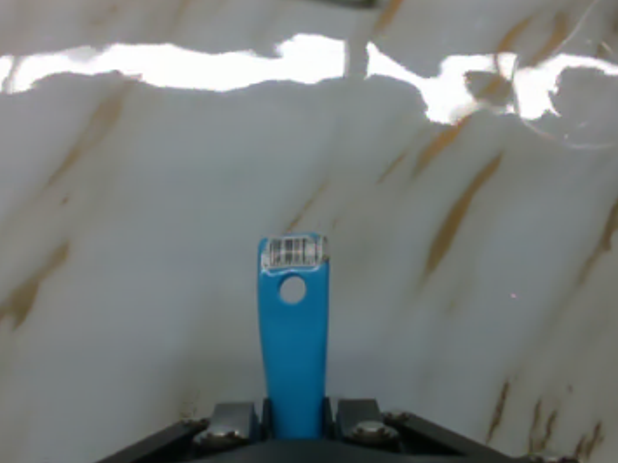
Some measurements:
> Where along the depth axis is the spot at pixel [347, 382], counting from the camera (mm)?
311 millimetres
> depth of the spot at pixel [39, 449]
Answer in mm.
293 millimetres
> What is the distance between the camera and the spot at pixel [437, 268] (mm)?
329 millimetres
